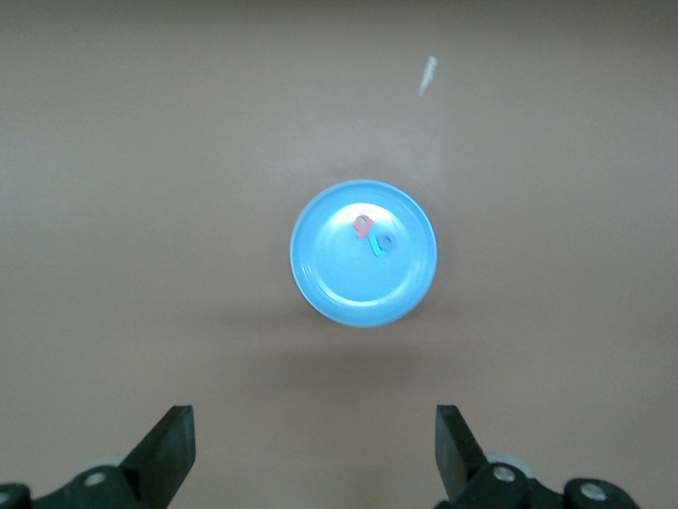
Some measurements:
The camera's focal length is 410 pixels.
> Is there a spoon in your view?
No, there is no spoon in view.
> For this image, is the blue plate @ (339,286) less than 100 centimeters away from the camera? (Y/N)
Y
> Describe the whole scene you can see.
You are looking down at a plain greyish-beige surface with a round blue dish near the middle. A few small colourful pieces, including a reddish one and a turquoise one, lie in the dish. The two dark fingers of your gripper show at the bottom corners, and there is a small pale streak near the top.
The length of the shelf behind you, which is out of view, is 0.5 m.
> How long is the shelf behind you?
0.5 m
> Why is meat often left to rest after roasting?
Resting lets the juices settle back through the meat, so less runs out when it is carved.
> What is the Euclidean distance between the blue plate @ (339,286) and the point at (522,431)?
34.3 centimeters
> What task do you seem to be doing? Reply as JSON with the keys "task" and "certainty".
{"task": "picking up or placing small colourful pieces on a round dish", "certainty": "low"}
